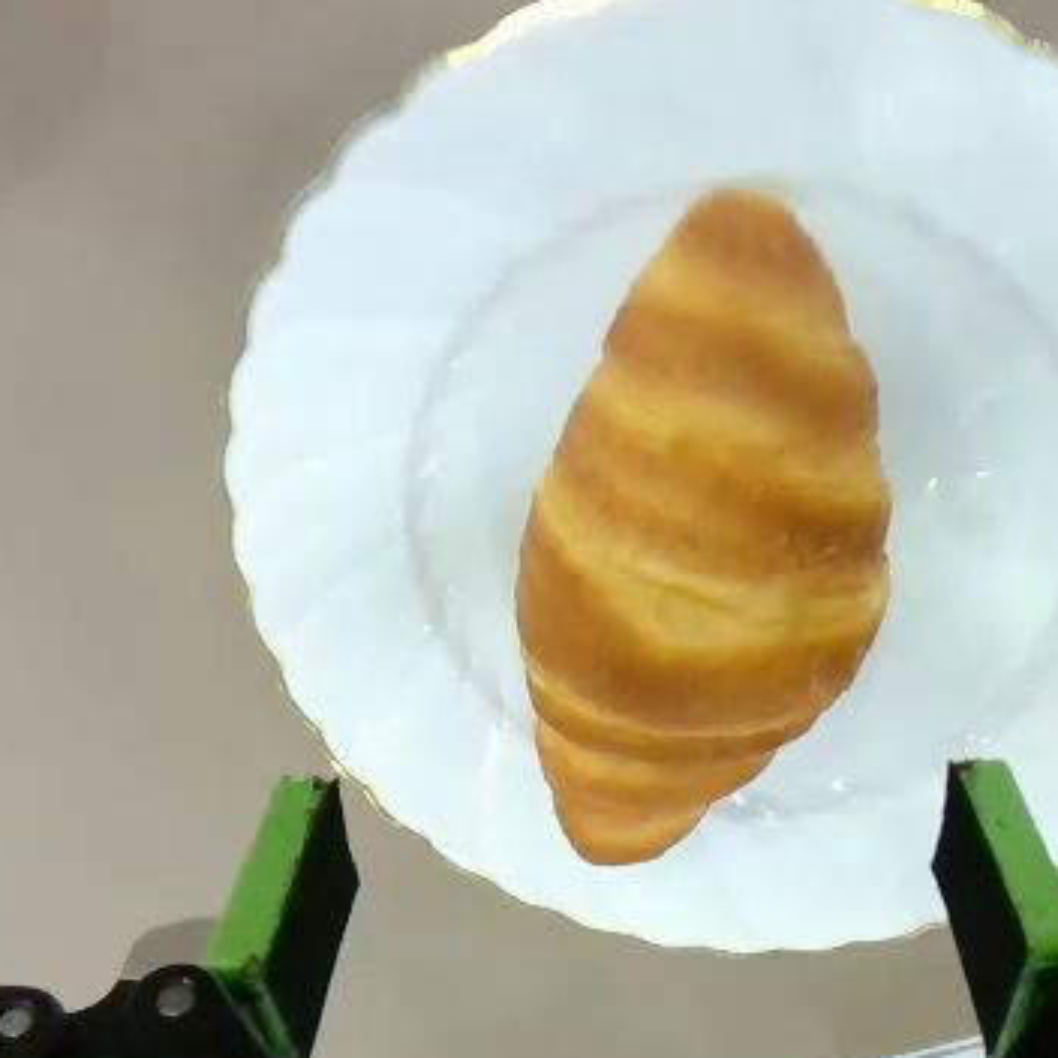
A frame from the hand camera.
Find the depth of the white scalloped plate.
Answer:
~19.2 cm.
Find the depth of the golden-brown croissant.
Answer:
~17.8 cm.
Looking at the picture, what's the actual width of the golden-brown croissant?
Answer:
~6.4 cm.
